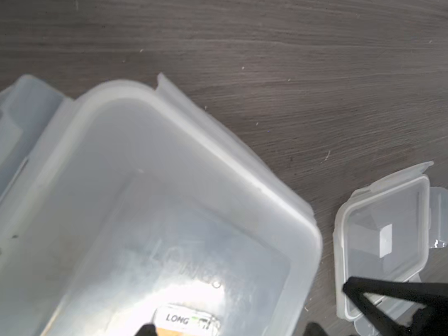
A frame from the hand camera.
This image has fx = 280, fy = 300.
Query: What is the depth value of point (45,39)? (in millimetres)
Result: 171
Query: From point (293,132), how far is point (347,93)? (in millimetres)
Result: 94
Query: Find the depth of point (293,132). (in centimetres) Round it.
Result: 28
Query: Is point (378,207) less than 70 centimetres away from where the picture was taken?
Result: yes
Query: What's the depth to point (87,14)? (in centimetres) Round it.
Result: 18
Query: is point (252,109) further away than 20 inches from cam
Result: no
